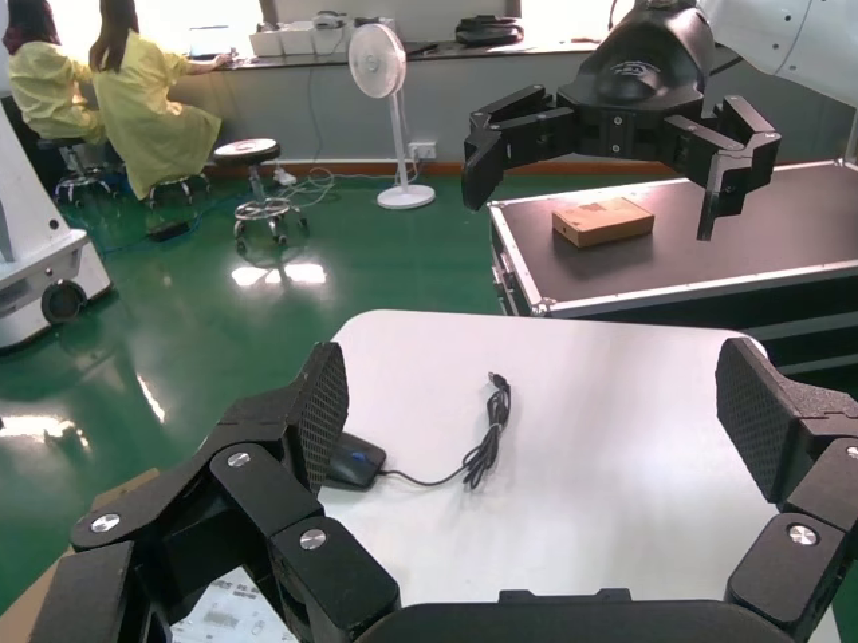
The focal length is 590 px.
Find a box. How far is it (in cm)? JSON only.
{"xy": [593, 224], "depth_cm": 162.6}
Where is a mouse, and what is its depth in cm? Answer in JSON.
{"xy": [359, 456], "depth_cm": 59.8}
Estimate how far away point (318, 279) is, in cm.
264.7
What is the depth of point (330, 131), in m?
3.656
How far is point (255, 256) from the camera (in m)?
2.829
